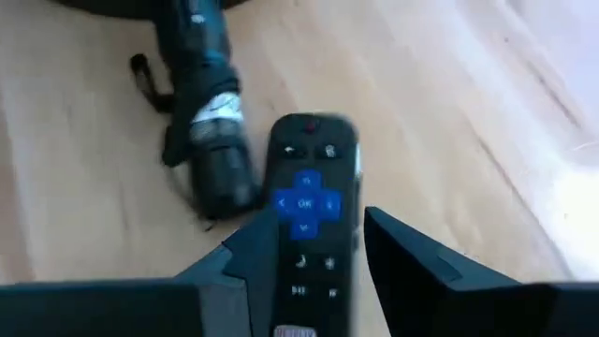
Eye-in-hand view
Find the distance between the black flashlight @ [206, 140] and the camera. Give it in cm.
13.0 centimeters.
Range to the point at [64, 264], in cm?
13.6 centimeters.
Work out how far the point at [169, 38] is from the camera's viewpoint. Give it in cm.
14.3 centimeters.
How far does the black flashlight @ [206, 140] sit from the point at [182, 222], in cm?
4.4 centimeters.
